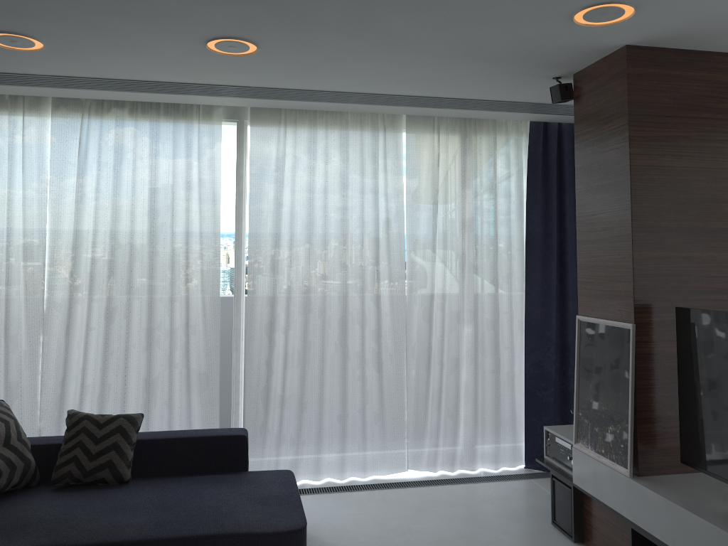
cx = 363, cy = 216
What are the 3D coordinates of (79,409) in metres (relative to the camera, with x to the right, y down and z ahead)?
(-1.83, 1.24, 4.04)

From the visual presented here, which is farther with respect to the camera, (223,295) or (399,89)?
(223,295)

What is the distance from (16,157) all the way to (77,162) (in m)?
0.36

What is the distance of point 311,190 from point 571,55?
194cm

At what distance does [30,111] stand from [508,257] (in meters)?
3.45

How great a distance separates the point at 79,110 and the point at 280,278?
1.75 meters

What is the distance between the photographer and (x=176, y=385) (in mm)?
4191

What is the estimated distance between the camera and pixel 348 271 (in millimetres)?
4392

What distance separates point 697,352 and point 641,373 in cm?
28

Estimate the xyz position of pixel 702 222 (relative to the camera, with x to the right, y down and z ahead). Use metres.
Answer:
(1.66, 0.03, 3.07)

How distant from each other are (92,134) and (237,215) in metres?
1.09

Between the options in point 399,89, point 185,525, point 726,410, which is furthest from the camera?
point 399,89

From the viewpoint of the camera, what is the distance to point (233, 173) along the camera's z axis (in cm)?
446

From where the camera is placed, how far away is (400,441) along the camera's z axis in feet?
14.4

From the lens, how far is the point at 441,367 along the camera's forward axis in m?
4.48

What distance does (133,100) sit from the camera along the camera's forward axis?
13.6 feet

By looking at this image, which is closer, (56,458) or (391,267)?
(56,458)

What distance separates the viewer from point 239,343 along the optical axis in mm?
4349

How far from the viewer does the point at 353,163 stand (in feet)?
14.8

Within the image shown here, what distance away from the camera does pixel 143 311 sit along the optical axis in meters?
4.20

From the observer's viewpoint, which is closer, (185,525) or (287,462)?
(185,525)

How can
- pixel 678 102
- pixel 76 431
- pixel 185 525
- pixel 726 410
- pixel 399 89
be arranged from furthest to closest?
pixel 399 89
pixel 76 431
pixel 678 102
pixel 185 525
pixel 726 410

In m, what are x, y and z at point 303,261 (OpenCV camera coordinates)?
(-0.42, 0.31, 4.36)
